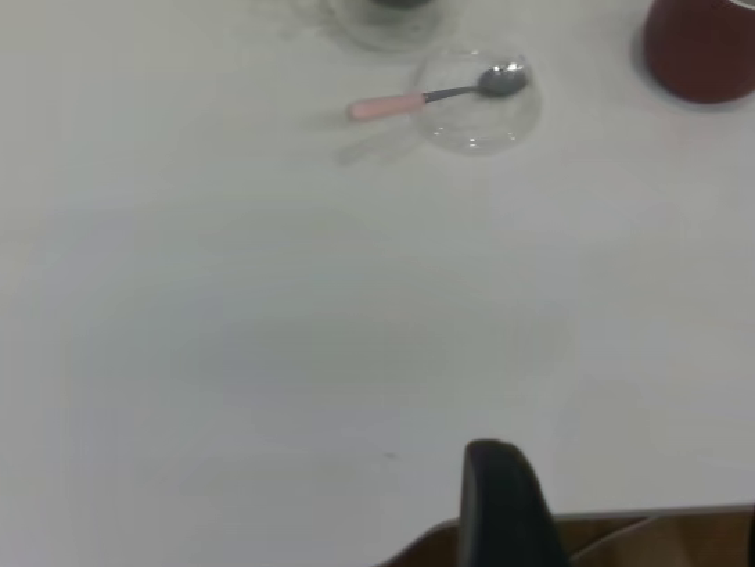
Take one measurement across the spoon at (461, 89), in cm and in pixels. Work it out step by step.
Actual size: about 12.3 cm
Edges: (349, 115), (527, 75)
Apparent size = sqrt((527 - 349)^2 + (115 - 75)^2) = 182 px
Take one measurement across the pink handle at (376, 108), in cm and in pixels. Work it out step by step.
Actual size: about 5.2 cm
Edges: (348, 112), (425, 102)
Apparent size = sqrt((425 - 348)^2 + (112 - 102)^2) = 78 px
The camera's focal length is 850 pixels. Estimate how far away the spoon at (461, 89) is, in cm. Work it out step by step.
Distance = focal length * actual size / apparent size = 850 * 12.3 / 182 = 57.4 cm
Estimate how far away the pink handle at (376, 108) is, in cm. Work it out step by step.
Distance = focal length * actual size / apparent size = 850 * 5.2 / 78 = 56.7 cm
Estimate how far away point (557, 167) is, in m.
0.548
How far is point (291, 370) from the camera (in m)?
0.489
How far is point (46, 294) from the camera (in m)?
0.506
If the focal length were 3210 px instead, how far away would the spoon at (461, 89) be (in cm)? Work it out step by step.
Distance = focal length * actual size / apparent size = 3210 * 12.3 / 182 = 216.9 cm
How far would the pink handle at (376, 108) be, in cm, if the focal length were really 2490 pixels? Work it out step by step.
Distance = focal length * actual size / apparent size = 2490 * 5.2 / 78 = 166.0 cm
